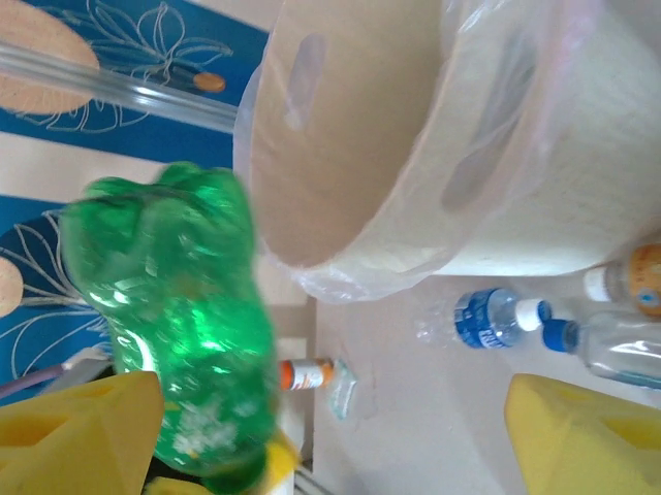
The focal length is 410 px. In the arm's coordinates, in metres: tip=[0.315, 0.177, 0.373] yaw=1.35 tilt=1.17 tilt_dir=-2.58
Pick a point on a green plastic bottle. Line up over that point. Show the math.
Green plastic bottle: pixel (176, 320)
Going straight down, the gripper lands: right of the picture
Error right in the picture ≈ -0.055 m
Error up in the picture ≈ 0.018 m
Picture right, in the arm's axes = (cos(yaw), sin(yaw)) = (cos(1.35), sin(1.35)) = (0.219, 0.976)
Picture up, in the arm's axes = (-sin(yaw), cos(yaw)) = (-0.976, 0.219)
Move = error right · picture right + error up · picture up = -0.055 · (0.219, 0.976) + 0.018 · (-0.976, 0.219) = (-0.030, -0.050) m
New position = tip + move = (0.315, 0.177) + (-0.030, -0.050) = (0.285, 0.127) m
Length of the move = √((-0.030)² + (-0.050)²) = 0.058 m
Lined up to begin with (within 0.02 m)? 0.058 ≥ 0.02, so no
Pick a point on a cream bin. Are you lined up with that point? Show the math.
Cream bin: pixel (413, 155)
Going straight down, the gripper lands: right of the picture
Error right in the picture ≈ -0.035 m
Error up in the picture ≈ 0.092 m
Picture right, in the arm's axes = (cos(yaw), sin(yaw)) = (cos(1.35), sin(1.35)) = (0.219, 0.976)
Picture up, in the arm's axes = (-sin(yaw), cos(yaw)) = (-0.976, 0.219)
Move = error right · picture right + error up · picture up = -0.035 · (0.219, 0.976) + 0.092 · (-0.976, 0.219) = (-0.097, -0.014) m
New position = tip + move = (0.315, 0.177) + (-0.097, -0.014) = (0.218, 0.163) m
Length of the move = √((-0.097)² + (-0.014)²) = 0.098 m
Lined up (within 0.02 m)? 0.098 ≥ 0.02, so no
